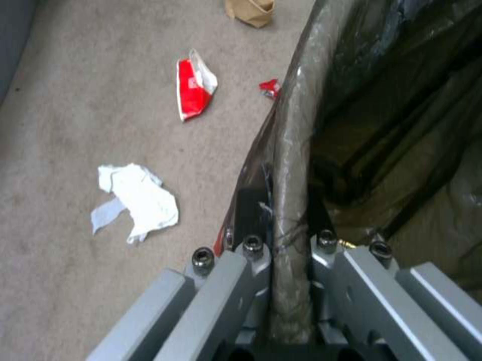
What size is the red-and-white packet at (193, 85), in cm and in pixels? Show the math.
True span: about 10.5 cm
Edge pixels: (176, 85), (217, 85)
Apparent span = 217 - 176 = 41 px
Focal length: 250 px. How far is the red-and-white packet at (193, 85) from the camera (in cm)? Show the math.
Depth = focal length * true span / apparent span = 250 * 10.5 / 41 = 64.0 cm
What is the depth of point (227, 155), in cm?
57.1
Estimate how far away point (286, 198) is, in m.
0.11
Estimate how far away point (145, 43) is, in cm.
75.4
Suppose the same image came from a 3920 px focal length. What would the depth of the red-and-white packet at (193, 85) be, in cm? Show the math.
Depth = focal length * true span / apparent span = 3920 * 10.5 / 41 = 1003.9 cm
